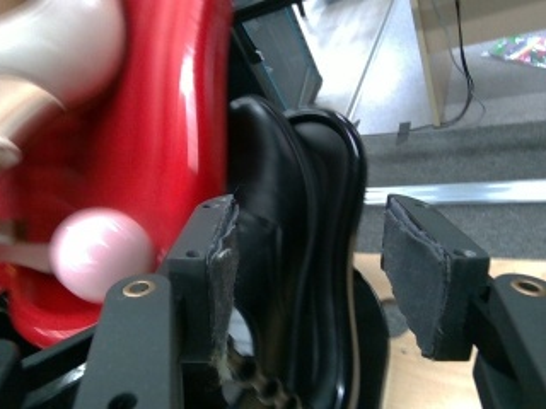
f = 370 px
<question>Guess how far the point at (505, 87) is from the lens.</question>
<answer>About 153 cm from the camera.</answer>
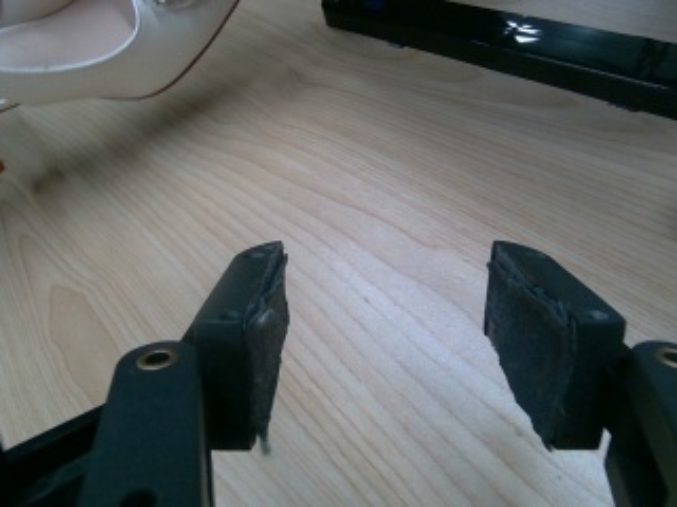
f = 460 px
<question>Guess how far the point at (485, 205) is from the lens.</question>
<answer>About 19 cm from the camera.</answer>
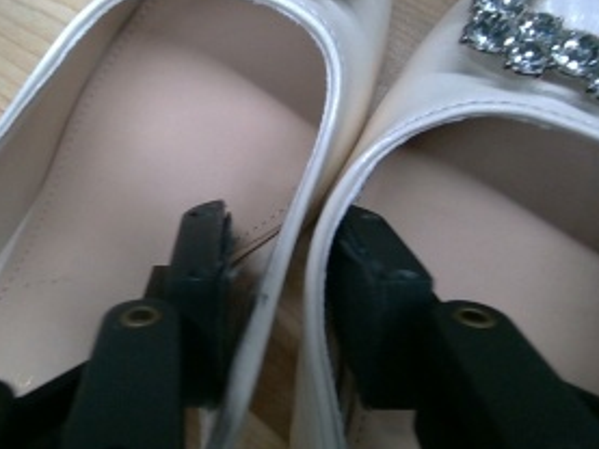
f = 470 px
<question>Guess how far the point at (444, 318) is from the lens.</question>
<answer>About 7 cm from the camera.</answer>
